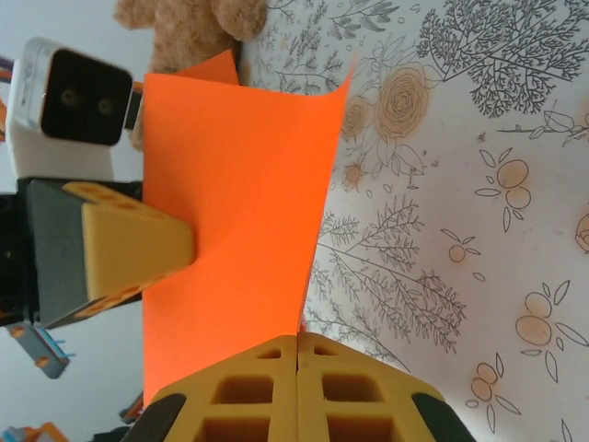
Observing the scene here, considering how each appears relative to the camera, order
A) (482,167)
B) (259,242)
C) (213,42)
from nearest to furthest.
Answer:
(259,242)
(482,167)
(213,42)

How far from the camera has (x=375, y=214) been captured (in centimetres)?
21.7

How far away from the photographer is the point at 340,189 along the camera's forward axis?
0.817ft

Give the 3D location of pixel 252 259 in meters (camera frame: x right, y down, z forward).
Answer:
(-0.014, 0.013, 0.121)

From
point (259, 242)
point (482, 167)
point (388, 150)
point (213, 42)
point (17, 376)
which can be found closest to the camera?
point (259, 242)

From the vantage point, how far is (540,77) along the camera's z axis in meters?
0.14

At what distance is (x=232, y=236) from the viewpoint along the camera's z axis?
126mm

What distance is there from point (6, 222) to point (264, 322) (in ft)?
0.42

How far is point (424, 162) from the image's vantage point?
185 mm

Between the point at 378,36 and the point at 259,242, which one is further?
the point at 378,36

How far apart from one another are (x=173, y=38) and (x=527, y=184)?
0.40 metres

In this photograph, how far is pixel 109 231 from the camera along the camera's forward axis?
0.13 metres

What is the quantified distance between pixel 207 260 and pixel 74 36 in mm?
603

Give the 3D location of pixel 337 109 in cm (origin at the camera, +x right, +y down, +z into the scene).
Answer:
(1.2, -3.1, 10.0)

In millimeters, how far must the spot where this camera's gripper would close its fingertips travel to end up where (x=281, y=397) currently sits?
31

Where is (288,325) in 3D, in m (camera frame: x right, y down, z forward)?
(-0.002, 0.033, 0.114)

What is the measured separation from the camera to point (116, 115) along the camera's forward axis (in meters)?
0.19

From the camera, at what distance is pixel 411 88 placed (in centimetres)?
19.4

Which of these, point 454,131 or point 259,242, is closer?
point 259,242

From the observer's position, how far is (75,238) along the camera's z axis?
0.13m

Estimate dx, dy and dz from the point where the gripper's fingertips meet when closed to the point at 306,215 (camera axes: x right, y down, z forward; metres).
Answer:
(0.003, -0.035, 0.015)

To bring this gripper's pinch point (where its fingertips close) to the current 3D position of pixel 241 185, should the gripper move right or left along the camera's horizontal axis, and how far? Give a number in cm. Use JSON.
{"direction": "left", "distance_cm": 1.9}

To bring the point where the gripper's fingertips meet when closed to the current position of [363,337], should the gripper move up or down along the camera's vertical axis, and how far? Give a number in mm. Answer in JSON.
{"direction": "down", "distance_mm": 38}

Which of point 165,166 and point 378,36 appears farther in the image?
point 378,36

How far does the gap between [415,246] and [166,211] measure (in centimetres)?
12.4

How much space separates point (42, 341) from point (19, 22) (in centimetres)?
50.1

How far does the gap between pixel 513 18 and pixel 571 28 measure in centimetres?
2.4
